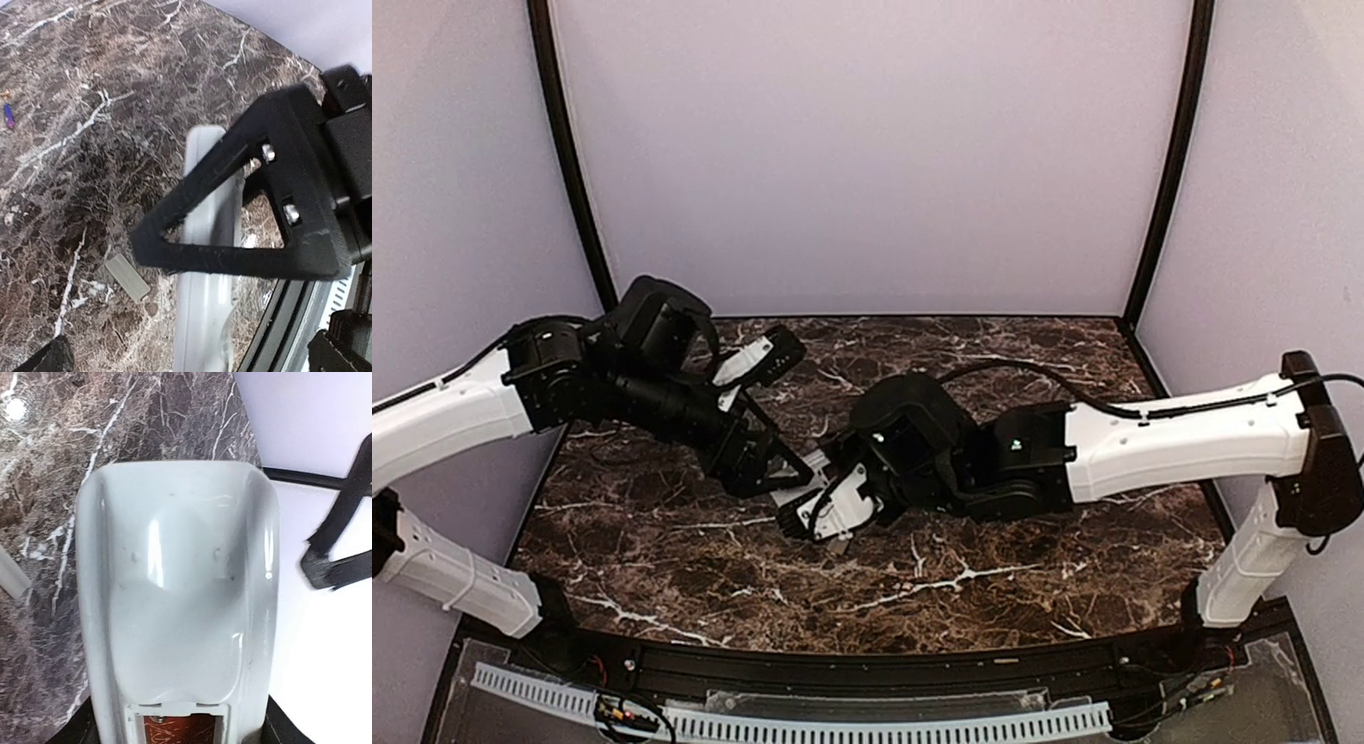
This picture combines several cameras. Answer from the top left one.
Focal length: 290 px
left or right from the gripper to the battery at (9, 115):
left
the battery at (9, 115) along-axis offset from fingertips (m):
0.293
